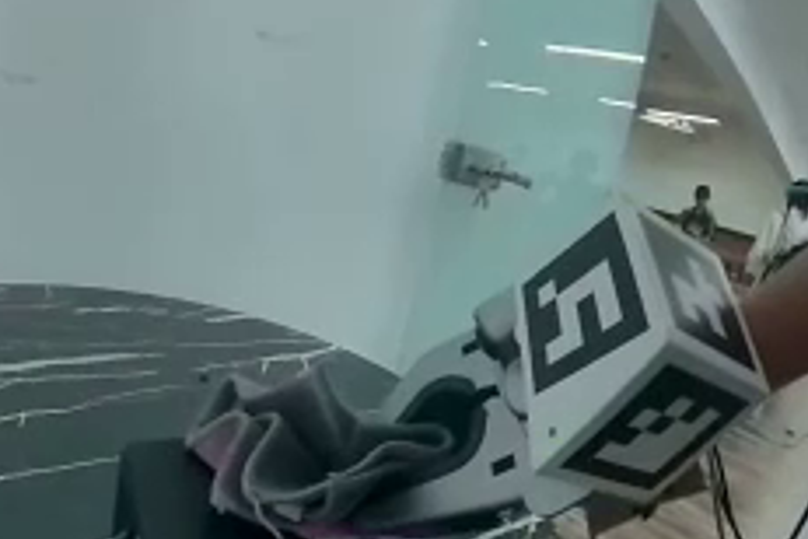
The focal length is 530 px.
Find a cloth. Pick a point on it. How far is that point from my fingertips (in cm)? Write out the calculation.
Where the fingertips would meet: pixel (402, 534), depth: about 11.0 cm
Cloth: pixel (292, 456), depth: about 25.1 cm
Forward = object depth - fingertip depth = 25.1 - 11.0 = 14.1 cm
Right of the fingertips: about -4.4 cm
Down from the fingertips: about 2.7 cm
Distance = sqrt(forward^2 + right^2 + down^2) = sqrt(14.1^2 + (-4.4)^2 + 2.7^2) = 15.0 cm
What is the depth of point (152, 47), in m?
0.70
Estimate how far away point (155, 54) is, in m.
0.71
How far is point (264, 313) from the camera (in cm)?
95.9
